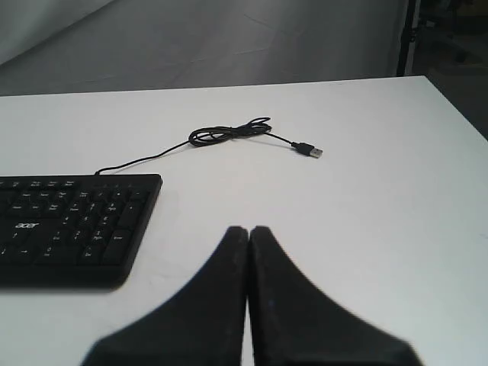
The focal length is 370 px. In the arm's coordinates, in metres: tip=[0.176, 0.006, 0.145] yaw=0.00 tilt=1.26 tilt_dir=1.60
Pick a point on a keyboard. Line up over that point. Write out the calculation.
Keyboard: at (72, 229)
Spot straight below the gripper: below the image
Gap right in the image ≈ -0.172 m
Gap up in the image ≈ 0.169 m
Image right, in the arm's axes = (cos(yaw), sin(yaw)) = (cos(0.00), sin(0.00)) = (1.000, 0.000)
Image up, in the arm's axes = (-sin(yaw), cos(yaw)) = (0.000, 1.000)
Move = gap right · image right + gap up · image up = -0.172 · (1.000, 0.000) + 0.169 · (0.000, 1.000) = (-0.172, 0.169) m
Target = tip + move = (0.176, 0.006) + (-0.172, 0.169) = (0.004, 0.175) m
Distance to move = √((-0.172)² + 0.169²) = 0.241 m
Lined up already (within 0.02 m)? 0.241 ≥ 0.02, so no
